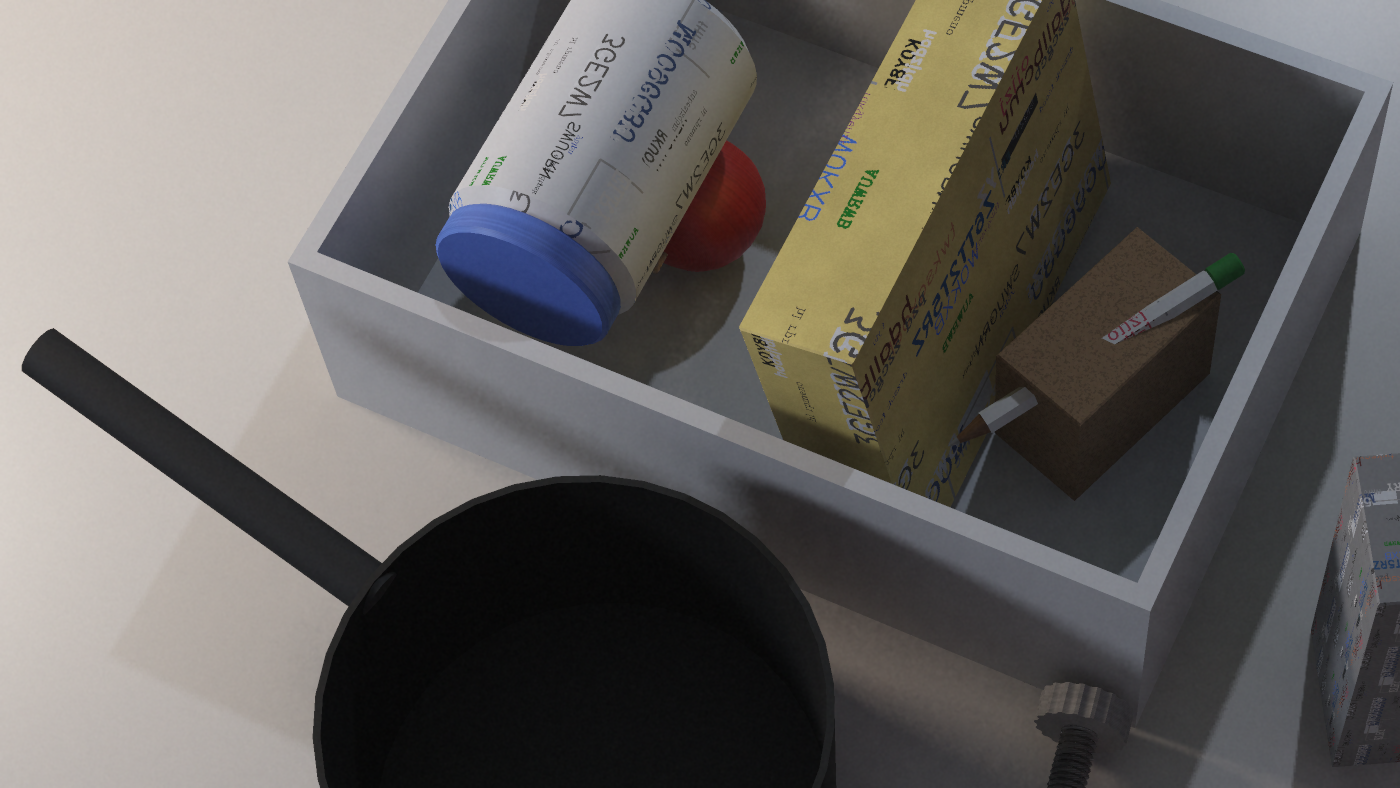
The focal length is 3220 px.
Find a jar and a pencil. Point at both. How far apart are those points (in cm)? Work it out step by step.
Jar: at (595, 164), depth ≈ 130.1 cm
Pencil: at (1119, 334), depth ≈ 132.9 cm
Difference across the image ≈ 22.6 cm
Depth difference = 132.9 - 130.1 = 2.8 cm
Straight-line distance = √(difference across the image² + depth difference²) = √(22.6² + 2.8²) = 22.8 cm
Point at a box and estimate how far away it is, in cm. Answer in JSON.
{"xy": [1102, 375], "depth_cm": 132.2}
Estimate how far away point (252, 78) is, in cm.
151.1
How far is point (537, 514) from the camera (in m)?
1.292
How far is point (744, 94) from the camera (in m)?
1.360
